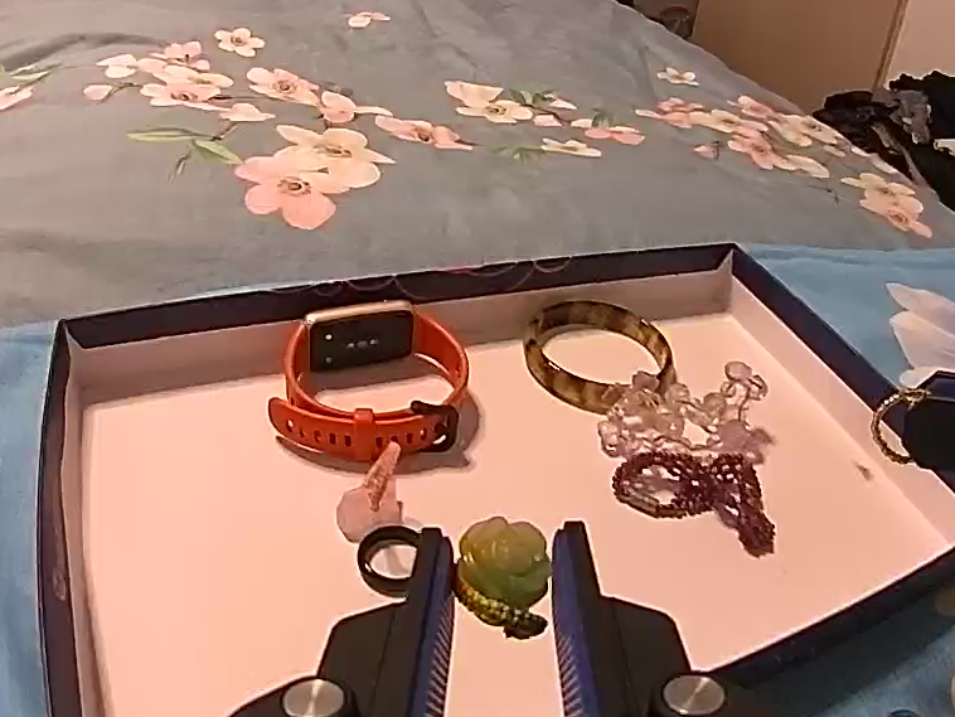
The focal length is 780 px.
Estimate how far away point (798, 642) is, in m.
0.188
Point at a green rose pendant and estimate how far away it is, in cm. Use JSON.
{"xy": [505, 557], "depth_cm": 12.2}
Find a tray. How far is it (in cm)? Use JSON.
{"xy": [64, 523], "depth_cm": 19.3}
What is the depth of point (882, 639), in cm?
21.9
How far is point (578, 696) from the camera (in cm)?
8.4
